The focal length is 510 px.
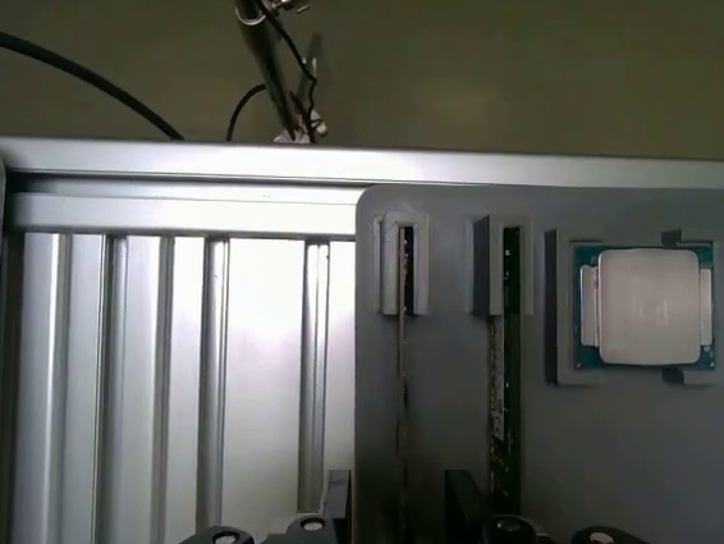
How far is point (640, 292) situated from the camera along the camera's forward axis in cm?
18.1

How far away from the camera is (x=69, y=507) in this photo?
18.9cm

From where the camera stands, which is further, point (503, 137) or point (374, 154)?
point (503, 137)

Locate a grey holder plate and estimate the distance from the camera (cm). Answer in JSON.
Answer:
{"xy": [452, 402], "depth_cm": 18.9}

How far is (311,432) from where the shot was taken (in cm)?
19.7

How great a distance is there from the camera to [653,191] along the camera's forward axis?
0.20m

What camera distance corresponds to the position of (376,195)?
7.69 inches

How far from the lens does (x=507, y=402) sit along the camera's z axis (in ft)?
0.57

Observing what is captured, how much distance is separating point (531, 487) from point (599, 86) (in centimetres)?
113.5

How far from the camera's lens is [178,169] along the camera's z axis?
200 mm

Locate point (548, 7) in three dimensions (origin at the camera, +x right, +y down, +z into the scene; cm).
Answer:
(40.9, -58.1, 112.1)

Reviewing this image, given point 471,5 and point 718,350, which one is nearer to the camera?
point 718,350

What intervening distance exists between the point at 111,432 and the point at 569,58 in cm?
119.5

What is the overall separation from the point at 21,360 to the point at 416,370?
0.504 ft

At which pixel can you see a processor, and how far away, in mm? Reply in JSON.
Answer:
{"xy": [644, 305], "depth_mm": 181}

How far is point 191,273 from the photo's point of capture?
19.8 cm

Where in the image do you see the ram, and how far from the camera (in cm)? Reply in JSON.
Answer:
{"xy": [402, 362], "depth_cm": 18.6}

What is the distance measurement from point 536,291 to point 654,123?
112.8 cm

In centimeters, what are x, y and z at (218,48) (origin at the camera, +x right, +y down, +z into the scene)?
(-30.7, -47.7, 108.4)

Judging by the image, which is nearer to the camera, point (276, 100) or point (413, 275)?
point (413, 275)
